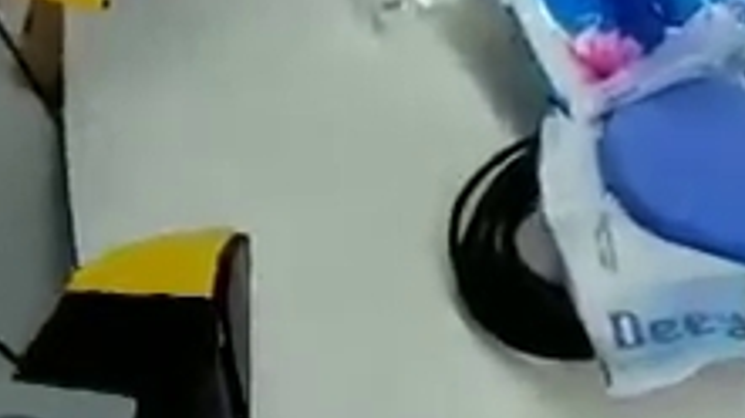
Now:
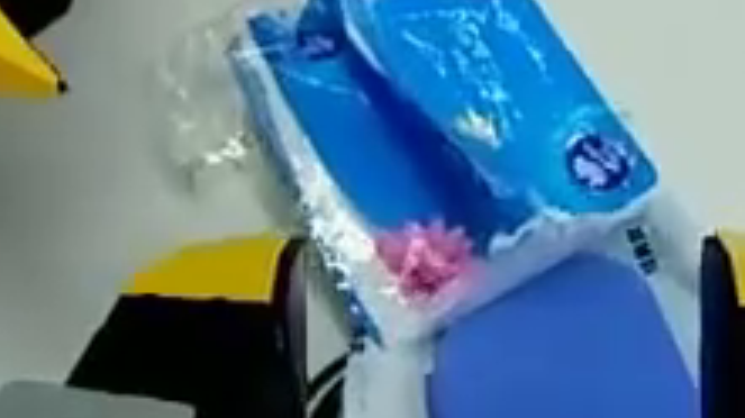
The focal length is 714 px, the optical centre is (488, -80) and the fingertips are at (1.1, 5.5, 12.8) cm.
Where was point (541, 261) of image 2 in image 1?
[687, 69]
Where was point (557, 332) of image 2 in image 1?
[694, 124]
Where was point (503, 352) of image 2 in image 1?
[655, 130]
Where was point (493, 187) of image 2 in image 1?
[659, 12]
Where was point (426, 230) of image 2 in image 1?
[606, 37]
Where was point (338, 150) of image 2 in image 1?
out of view
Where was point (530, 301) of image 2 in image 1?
[674, 103]
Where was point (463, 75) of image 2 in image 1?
out of view
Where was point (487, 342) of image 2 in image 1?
[643, 123]
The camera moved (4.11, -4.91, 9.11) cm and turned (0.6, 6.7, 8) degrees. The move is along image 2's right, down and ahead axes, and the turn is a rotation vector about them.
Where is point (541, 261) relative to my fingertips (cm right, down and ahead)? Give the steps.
Match in image 1: (687, 69)
Lens distortion: too large to triangulate
Estimated depth ≈ 19.8 cm
Right of the camera ≈ 1.6 cm
Down from the camera ≈ 10.3 cm
From the fingertips = (right, down, depth) − fingertips = (1.6, 10.3, 19.8) − (1.1, 5.5, 12.8) = (0.5, 4.8, 7.0) cm
Between the fingers? no
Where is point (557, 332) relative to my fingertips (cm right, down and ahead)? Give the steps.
Match in image 1: (694, 124)
Lens distortion: too large to triangulate
Estimated depth ≈ 18.5 cm
Right of the camera ≈ 2.1 cm
Down from the camera ≈ 12.2 cm
From the fingertips = (right, down, depth) − fingertips = (2.1, 12.2, 18.5) − (1.1, 5.5, 12.8) = (1.0, 6.7, 5.7) cm
Between the fingers? no
